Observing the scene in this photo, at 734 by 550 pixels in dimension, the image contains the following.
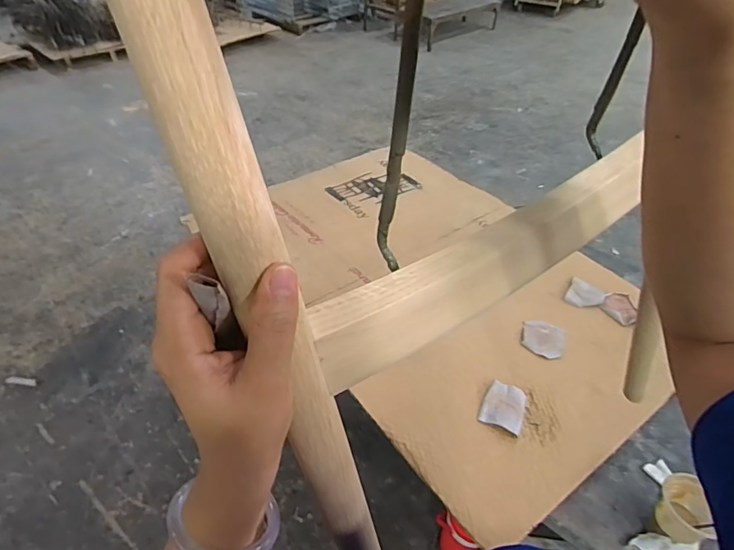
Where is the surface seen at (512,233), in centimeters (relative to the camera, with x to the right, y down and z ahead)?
(11.1, -3.2, 36.0)

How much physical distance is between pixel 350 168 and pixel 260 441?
1.784 m

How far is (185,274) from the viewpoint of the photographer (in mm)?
238

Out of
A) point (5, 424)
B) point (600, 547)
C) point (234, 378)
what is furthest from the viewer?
point (5, 424)

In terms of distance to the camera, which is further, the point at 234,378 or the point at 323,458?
the point at 323,458

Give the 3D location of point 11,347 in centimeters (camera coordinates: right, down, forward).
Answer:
(-147.2, 30.1, 196.1)

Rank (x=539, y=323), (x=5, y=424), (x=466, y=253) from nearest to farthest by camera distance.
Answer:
(x=466, y=253) < (x=539, y=323) < (x=5, y=424)

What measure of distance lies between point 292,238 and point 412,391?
2.374 feet

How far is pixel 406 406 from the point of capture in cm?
108.7

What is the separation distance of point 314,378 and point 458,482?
31.72 inches

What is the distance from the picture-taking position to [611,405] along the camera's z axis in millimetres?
1127

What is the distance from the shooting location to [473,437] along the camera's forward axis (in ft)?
3.427

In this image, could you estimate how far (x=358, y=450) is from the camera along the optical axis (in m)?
1.676

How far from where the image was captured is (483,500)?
0.942 metres

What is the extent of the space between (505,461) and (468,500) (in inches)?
4.89

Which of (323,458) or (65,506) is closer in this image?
(323,458)

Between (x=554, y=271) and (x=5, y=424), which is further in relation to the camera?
(x=5, y=424)

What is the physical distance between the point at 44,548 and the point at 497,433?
1.370 m

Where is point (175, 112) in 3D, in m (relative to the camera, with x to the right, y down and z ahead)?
(-0.075, -0.063, 0.185)

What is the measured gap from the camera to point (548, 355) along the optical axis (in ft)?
4.041

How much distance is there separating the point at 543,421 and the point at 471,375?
0.192m

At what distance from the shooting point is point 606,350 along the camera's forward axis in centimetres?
126.9

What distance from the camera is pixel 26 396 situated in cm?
176.5
